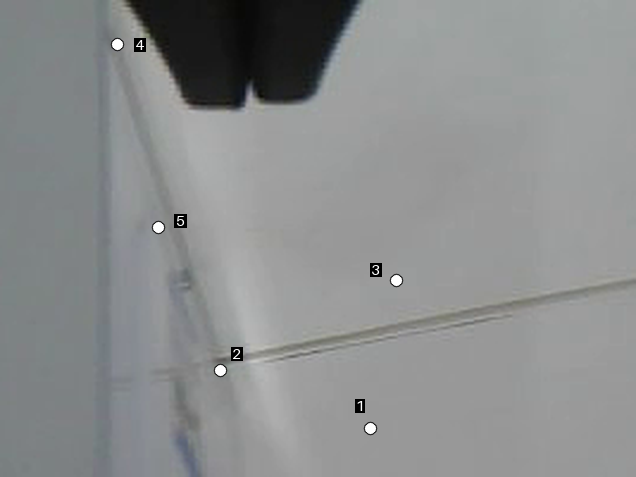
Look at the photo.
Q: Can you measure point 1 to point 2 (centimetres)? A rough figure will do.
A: 12
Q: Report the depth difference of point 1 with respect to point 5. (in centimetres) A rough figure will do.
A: 22
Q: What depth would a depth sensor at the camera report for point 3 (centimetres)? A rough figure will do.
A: 52
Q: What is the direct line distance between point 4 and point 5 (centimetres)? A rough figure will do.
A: 6
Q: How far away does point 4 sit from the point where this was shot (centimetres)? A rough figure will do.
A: 38
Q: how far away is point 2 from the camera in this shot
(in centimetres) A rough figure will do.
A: 53
